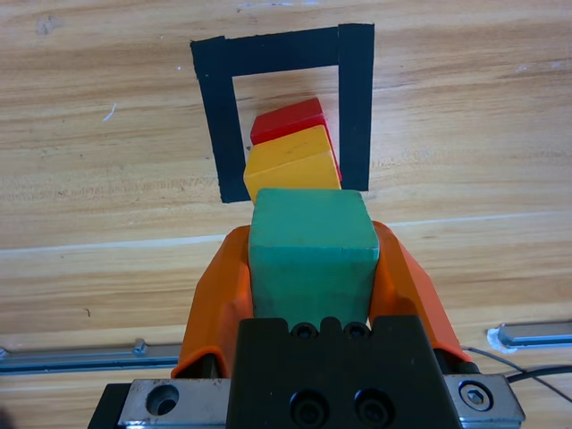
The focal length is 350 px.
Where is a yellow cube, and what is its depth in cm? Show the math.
Position in the image: (295, 161)
Edges: (244, 176), (333, 156)
Size in pixels = √((333 - 244)² + (176 - 156)²) = 91 px
Physical size ≈ 3.9 cm
Depth = focal length · physical size / size in pixels = 350 · 3.9 / 91 = 15.0 cm
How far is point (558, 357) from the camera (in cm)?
32.9
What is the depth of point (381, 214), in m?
0.252
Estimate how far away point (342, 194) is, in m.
0.135
